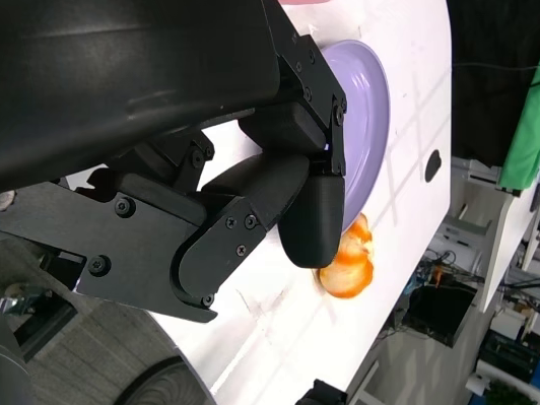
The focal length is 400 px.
Question: Need depth of pixel (322, 73) from the camera. Reply in plain English.
Answer: The camera is separated from pixel (322, 73) by 5.3 inches.

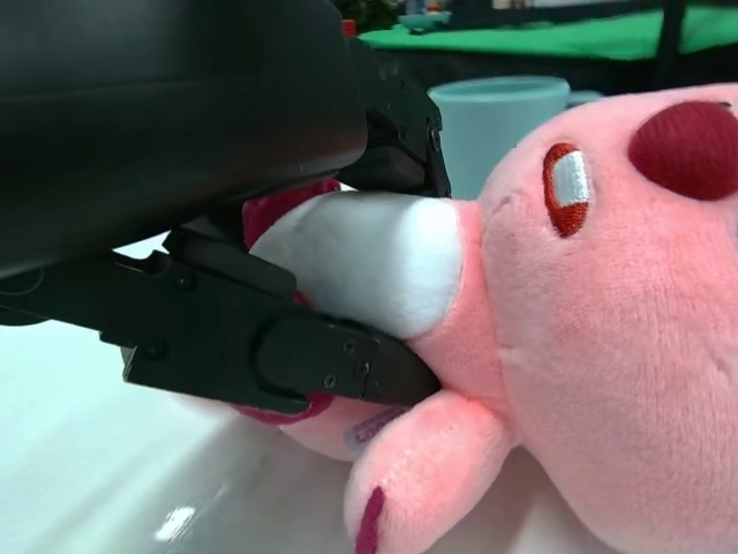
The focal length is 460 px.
Question: Need depth of pixel (23, 431) from the camera. Reply in plain English.
Answer: The camera is separated from pixel (23, 431) by 7.5 inches.

